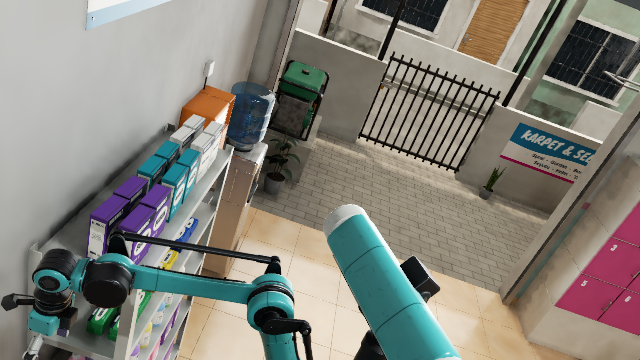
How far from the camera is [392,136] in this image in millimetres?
6724

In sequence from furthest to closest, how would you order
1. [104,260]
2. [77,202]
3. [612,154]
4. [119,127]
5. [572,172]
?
[572,172] → [612,154] → [119,127] → [77,202] → [104,260]

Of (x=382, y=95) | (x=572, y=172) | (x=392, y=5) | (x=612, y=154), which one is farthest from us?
(x=392, y=5)

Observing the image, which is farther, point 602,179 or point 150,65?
point 602,179

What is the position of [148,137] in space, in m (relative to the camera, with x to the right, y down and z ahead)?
(-0.675, -0.167, 1.855)

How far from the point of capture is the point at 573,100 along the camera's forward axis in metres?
10.200

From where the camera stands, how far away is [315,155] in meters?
5.452

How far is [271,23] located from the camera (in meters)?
3.340

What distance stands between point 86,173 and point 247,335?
1.920 metres

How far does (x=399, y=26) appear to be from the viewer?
992.5 cm

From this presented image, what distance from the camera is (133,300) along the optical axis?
1.275 m

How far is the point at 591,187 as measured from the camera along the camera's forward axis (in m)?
3.572

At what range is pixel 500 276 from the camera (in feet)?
15.024

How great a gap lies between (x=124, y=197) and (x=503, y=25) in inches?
388.26

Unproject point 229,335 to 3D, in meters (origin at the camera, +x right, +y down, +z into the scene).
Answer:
(-0.574, 0.986, 2.988)

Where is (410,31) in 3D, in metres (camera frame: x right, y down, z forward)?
(1.910, -3.135, 9.945)

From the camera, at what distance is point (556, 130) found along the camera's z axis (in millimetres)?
5683

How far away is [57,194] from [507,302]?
389.5 centimetres

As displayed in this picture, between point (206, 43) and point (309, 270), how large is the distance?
211.8 cm

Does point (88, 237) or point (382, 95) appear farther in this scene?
point (382, 95)

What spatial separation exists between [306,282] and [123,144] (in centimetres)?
226.7

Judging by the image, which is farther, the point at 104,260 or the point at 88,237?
the point at 88,237

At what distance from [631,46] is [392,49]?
495.0cm
